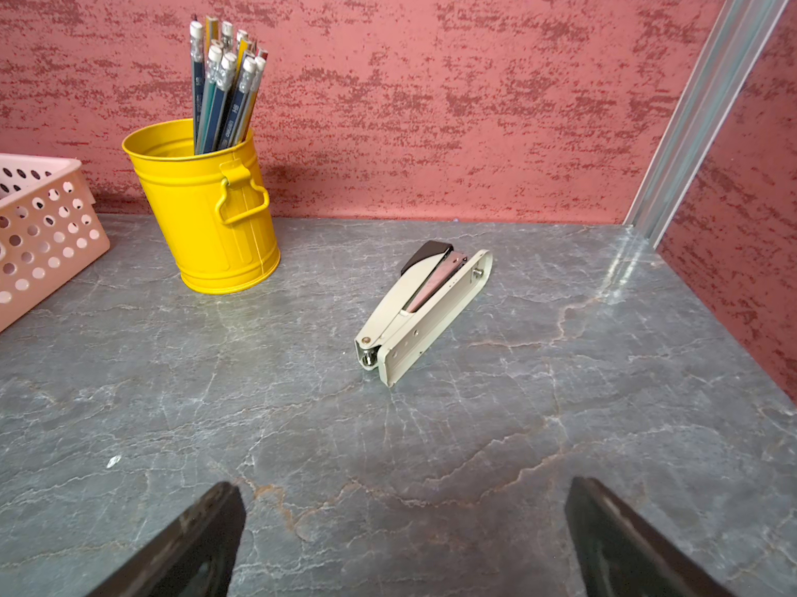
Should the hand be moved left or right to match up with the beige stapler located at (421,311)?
right

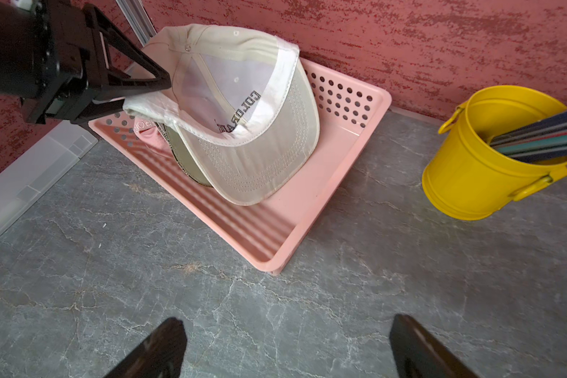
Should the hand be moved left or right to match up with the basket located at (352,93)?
right

